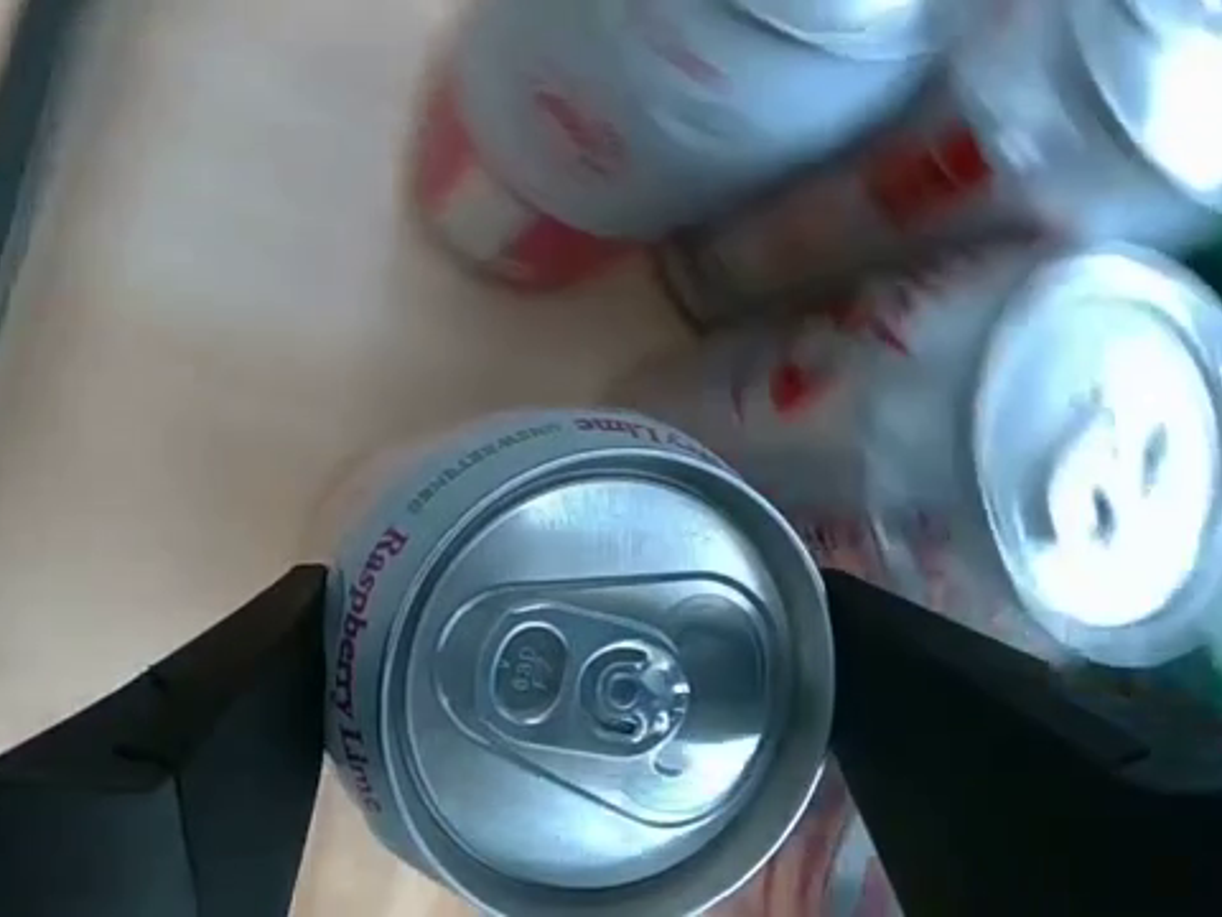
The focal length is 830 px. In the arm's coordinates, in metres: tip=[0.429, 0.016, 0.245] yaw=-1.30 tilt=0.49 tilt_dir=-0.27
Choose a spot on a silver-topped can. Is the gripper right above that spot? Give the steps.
Silver-topped can: pixel (576, 673)
Where the gripper would land: (595, 598)
Gap right in the image ≈ -0.009 m
Gap up in the image ≈ -0.006 m
Image right, in the arm's axes = (cos(yaw), sin(yaw)) = (cos(-1.30), sin(-1.30)) = (0.267, -0.964)
Image up, in the arm's axes = (-sin(yaw), cos(yaw)) = (0.964, 0.267)
Move = gap right × image right + gap up × image up = -0.009 × (0.267, -0.964) + (-0.006) × (0.964, 0.267) = (-0.008, 0.007) m
Goal = tip + move = (0.429, 0.016) + (-0.008, 0.007) = (0.421, 0.023) m
Length of the move = √((-0.008)² + 0.007²) = 0.011 m
Lined up (within 0.02 m)? 0.011 < 0.02, so yes
